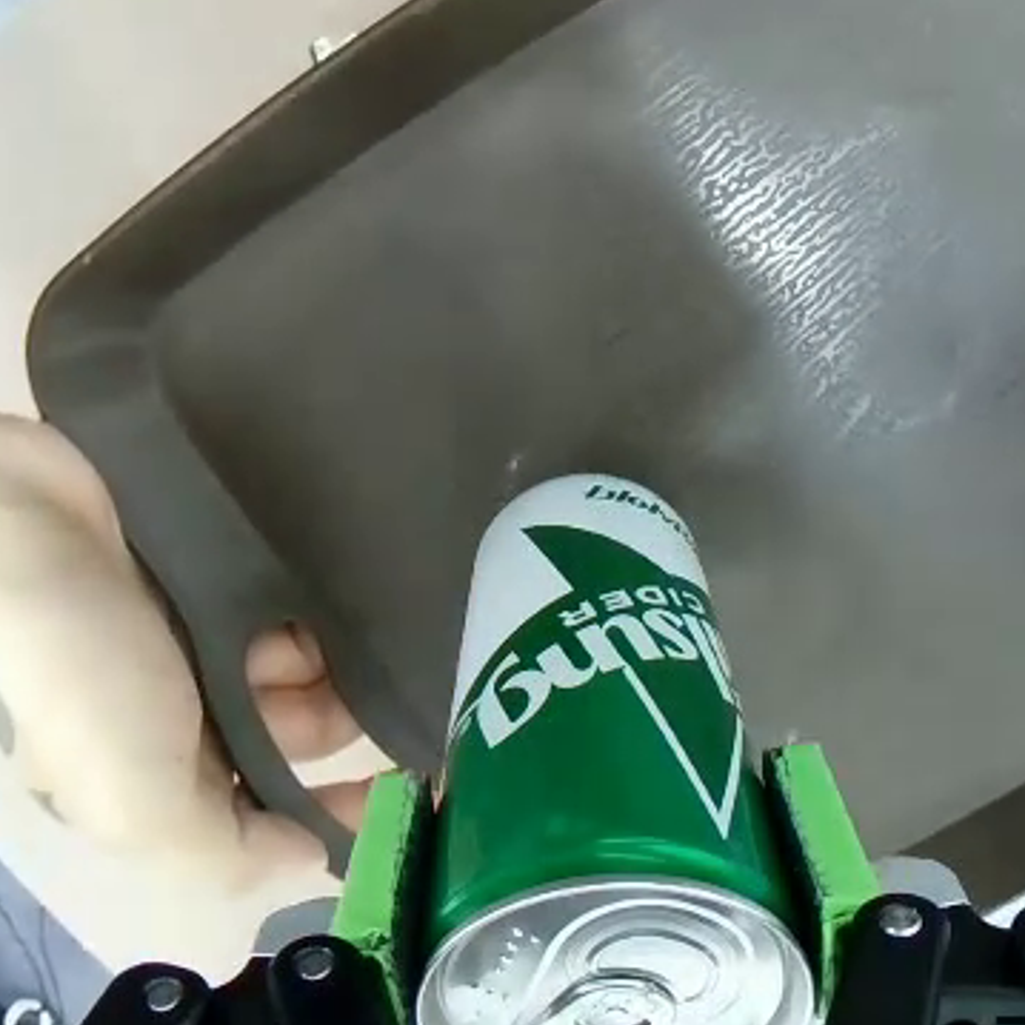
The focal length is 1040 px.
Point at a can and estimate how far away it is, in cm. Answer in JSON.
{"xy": [615, 977], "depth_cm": 12.0}
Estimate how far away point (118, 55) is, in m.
0.396
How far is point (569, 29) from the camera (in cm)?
22.3
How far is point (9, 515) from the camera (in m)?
0.194
